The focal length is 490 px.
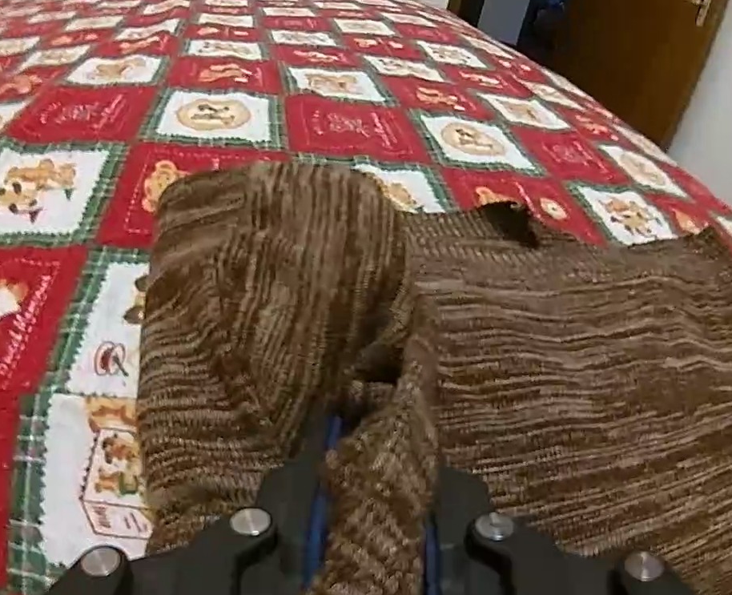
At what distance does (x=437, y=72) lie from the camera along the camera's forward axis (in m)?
0.499

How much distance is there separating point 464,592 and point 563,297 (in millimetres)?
160

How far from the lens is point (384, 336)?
133 mm

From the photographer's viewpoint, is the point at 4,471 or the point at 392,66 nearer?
the point at 4,471

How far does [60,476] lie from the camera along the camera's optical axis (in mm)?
117

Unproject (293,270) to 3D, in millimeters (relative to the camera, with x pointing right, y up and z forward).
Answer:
(-21, 8, 139)

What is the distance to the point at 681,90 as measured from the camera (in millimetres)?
1677

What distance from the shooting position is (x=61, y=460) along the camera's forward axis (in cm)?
12.0

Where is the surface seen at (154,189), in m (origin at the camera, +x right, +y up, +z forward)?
(-0.110, 0.056, 0.233)

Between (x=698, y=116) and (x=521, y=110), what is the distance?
1.906 metres

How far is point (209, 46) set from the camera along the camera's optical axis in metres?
0.441

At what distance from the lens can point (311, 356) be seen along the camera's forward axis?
129mm

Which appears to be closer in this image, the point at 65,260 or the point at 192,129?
the point at 65,260

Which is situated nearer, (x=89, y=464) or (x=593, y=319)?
(x=89, y=464)

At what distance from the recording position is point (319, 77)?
0.402 metres

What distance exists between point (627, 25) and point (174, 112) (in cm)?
240.6

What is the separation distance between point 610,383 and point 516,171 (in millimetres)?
206

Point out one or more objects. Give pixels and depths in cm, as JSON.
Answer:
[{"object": "brown sweater", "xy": [613, 379], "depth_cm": 16.5}]
